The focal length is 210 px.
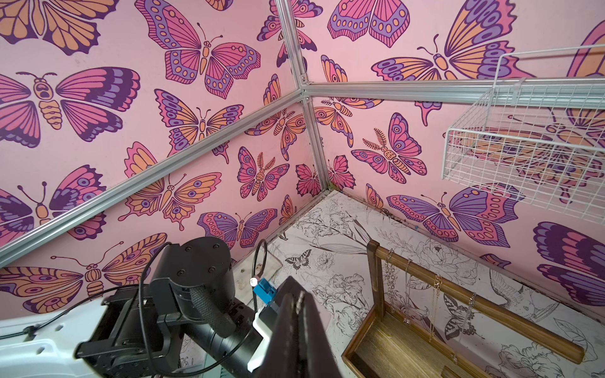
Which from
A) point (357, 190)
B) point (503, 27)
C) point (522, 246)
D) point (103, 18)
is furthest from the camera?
point (357, 190)

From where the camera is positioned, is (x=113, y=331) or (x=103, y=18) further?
(x=103, y=18)

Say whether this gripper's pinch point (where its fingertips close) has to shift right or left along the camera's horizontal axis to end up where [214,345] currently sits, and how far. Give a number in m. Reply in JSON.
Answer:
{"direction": "left", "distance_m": 0.084}

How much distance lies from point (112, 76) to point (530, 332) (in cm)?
79.6

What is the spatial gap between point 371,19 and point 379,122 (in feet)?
0.75

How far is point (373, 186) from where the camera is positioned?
2.457ft

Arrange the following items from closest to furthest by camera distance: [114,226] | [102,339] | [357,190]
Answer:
1. [102,339]
2. [114,226]
3. [357,190]

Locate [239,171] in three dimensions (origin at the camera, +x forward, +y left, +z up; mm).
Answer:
(708, 191, 43)

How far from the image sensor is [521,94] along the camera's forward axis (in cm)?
32.4

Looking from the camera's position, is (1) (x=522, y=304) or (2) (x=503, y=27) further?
(1) (x=522, y=304)

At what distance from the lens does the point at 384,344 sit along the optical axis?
1.513 feet

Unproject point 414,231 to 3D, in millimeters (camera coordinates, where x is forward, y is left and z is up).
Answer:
(646, -357, -132)

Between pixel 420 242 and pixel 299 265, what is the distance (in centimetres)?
36.5

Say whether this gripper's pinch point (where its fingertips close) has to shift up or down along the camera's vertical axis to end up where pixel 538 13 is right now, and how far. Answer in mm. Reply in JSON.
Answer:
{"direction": "up", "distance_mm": 277}

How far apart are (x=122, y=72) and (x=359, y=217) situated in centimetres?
75.1

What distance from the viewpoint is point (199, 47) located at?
545 mm

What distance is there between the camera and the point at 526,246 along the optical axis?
461 millimetres

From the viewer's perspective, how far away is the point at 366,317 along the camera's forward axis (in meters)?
0.48

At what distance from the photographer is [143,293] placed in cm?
20.2

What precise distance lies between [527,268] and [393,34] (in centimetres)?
57.3

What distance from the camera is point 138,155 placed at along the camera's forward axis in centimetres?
53.3

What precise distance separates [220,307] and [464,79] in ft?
1.68

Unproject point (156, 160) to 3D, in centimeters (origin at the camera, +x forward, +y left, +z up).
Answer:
(56.1, 37.0, 6.1)

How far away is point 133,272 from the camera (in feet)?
1.99

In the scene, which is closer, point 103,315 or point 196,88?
point 103,315

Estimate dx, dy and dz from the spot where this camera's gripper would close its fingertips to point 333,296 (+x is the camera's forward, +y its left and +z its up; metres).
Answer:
(0.475, -0.099, -0.228)

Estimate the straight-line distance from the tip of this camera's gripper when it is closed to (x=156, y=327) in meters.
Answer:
0.20
